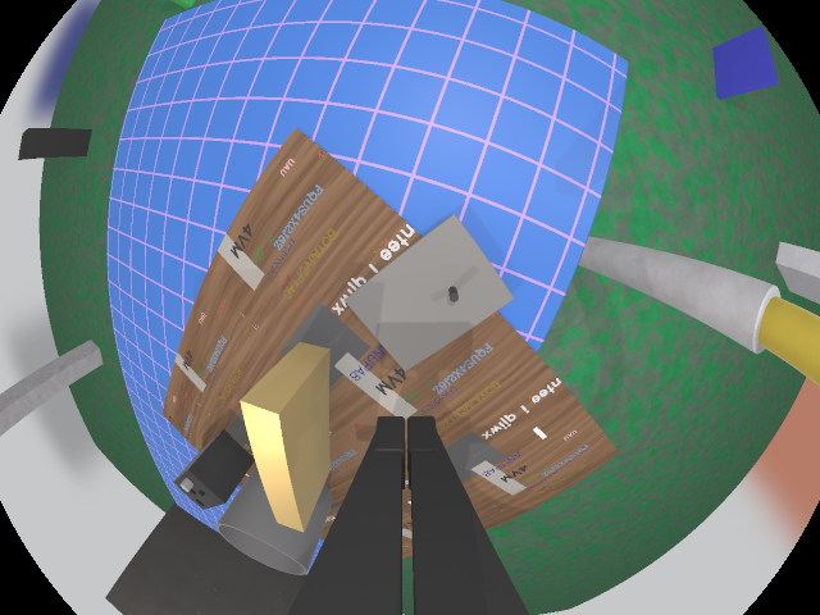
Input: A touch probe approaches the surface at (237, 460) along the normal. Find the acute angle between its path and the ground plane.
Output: Around 0°.
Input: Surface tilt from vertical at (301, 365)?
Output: Around 0°.
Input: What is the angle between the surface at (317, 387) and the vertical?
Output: Around 0°.
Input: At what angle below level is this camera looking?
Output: Around 71°.
